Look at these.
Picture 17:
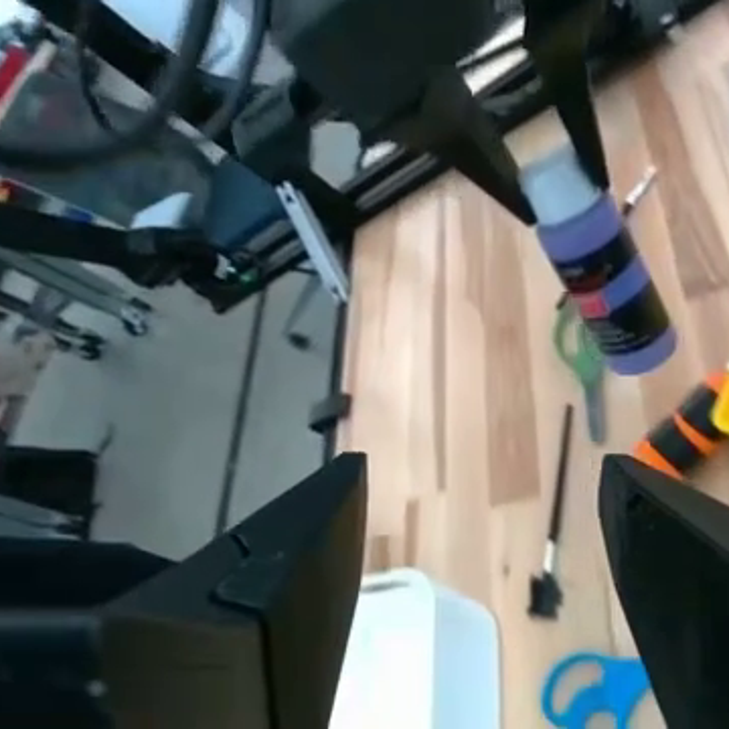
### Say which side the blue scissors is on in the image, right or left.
right

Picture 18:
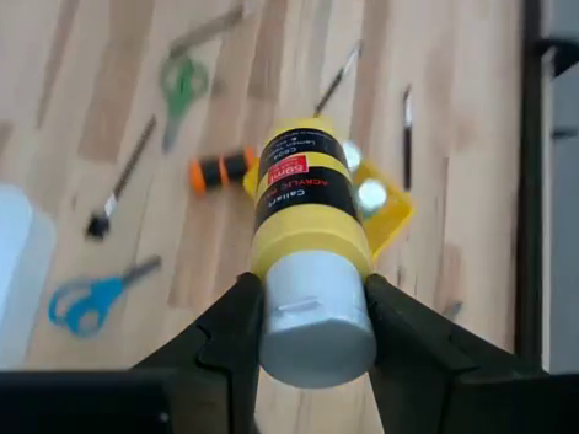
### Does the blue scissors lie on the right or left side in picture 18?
left

